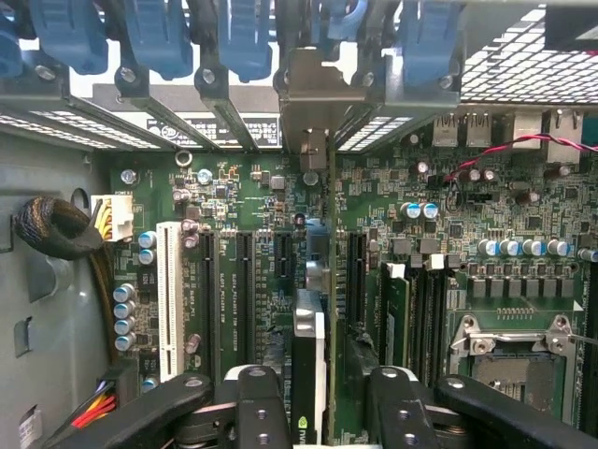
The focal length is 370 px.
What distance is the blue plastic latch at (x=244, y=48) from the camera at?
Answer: around 82 mm
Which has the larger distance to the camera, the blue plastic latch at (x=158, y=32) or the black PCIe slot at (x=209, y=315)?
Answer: the black PCIe slot
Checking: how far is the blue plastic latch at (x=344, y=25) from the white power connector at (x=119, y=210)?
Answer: around 149 mm
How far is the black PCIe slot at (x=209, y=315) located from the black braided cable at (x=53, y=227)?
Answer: around 93 mm
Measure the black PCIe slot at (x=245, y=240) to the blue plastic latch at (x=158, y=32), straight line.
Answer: around 135 mm
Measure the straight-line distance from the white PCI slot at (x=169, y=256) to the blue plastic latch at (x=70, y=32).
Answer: around 130 mm
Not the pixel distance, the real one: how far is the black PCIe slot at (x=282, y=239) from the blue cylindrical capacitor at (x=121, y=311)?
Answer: around 96 mm
